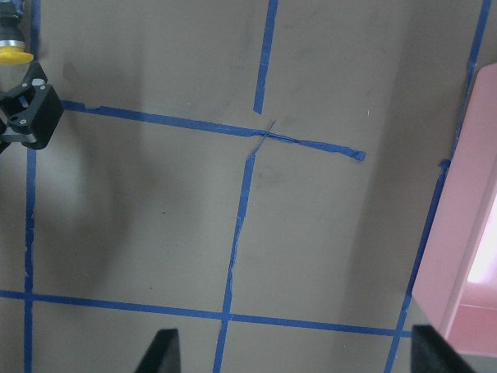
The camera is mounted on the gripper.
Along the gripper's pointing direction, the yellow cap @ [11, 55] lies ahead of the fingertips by 0.226 metres.
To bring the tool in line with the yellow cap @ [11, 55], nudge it left.
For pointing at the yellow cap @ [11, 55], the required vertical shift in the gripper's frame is up.
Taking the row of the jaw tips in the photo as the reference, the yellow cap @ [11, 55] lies above it.
